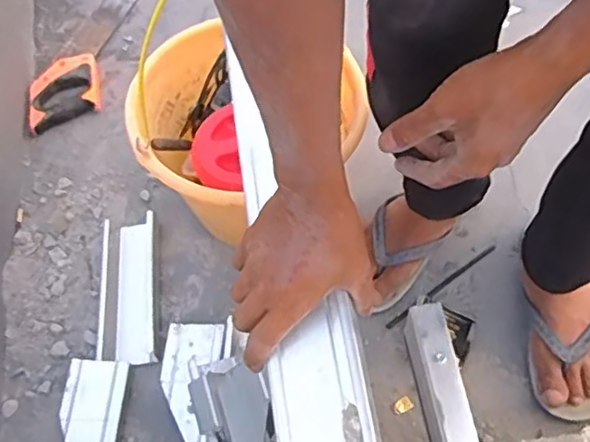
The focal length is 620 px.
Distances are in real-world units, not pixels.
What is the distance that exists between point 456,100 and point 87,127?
0.790m

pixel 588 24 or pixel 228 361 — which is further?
pixel 228 361

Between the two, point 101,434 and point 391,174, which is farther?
point 391,174

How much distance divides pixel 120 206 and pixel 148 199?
4.4 centimetres

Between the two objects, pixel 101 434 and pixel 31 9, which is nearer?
pixel 101 434

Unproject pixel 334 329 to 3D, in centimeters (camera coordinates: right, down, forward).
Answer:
(3.2, 8.8, 50.8)

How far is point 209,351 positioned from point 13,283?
31.4cm

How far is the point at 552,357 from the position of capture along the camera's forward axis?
76.2 cm

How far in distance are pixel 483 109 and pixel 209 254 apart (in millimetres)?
587

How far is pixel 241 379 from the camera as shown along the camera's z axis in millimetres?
756

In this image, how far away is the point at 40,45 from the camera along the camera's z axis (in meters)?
1.177

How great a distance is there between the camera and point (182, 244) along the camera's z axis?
0.929m

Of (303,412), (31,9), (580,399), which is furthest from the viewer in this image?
(31,9)

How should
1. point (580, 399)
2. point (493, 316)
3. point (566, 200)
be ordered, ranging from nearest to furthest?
point (566, 200) < point (580, 399) < point (493, 316)

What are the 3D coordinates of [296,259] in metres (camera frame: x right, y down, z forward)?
(0.001, 0.030, 0.485)

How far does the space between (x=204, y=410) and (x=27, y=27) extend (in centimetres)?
85.3

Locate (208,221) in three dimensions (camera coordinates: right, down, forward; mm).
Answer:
(-141, 1, 1013)

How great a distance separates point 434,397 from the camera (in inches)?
23.90

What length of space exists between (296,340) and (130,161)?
595mm

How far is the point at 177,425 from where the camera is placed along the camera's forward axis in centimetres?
76.6

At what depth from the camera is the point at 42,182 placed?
100.3 cm

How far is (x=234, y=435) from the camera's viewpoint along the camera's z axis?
715 millimetres

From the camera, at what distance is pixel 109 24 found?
46.34 inches
